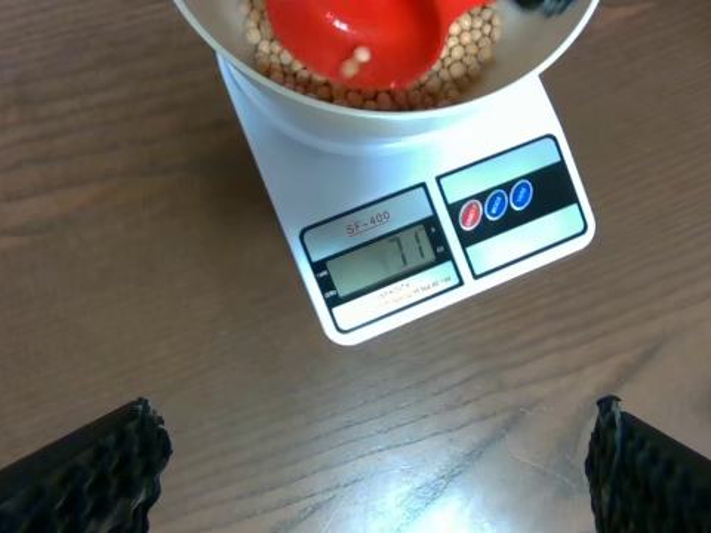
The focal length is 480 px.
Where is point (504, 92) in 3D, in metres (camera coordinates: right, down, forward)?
(0.052, -0.061, 0.164)

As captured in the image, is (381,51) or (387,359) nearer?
(381,51)

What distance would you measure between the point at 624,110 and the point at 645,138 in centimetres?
2.0

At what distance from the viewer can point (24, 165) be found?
0.849 ft

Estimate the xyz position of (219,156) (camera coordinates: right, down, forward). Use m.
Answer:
(-0.072, -0.059, 0.262)

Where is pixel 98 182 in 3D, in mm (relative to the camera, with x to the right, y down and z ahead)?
(-135, -44, 259)

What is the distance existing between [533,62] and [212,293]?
0.19m

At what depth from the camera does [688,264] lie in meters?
0.27

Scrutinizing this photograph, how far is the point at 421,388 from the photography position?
256 mm

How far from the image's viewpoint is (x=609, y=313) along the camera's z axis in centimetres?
26.1

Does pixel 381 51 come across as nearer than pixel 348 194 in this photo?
Yes

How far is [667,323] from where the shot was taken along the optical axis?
0.859ft

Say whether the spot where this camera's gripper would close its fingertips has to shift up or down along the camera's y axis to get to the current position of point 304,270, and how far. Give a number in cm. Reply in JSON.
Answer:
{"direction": "up", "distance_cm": 3.2}

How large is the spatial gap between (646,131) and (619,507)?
0.25 m

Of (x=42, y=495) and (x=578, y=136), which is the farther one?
(x=578, y=136)

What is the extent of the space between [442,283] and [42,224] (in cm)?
20.9

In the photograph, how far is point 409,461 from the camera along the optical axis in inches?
9.93

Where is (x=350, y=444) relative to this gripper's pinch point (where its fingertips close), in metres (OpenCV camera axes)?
(-0.007, 0.060, 0.157)

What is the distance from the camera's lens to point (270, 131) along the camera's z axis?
9.46 inches

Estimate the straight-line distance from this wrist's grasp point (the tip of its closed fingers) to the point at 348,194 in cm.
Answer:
16.2

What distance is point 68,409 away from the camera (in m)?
0.25

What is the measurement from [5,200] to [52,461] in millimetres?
238

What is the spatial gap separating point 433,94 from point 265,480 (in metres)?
0.21

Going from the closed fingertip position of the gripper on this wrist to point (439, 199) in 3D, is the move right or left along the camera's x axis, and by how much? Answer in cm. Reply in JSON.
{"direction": "right", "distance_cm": 3.9}

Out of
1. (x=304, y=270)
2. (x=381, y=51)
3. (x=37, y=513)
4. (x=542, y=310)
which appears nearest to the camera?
(x=37, y=513)

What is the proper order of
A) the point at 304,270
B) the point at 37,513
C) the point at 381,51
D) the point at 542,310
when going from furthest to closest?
the point at 542,310 > the point at 304,270 > the point at 381,51 > the point at 37,513

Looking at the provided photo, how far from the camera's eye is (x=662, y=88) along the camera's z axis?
0.900 feet
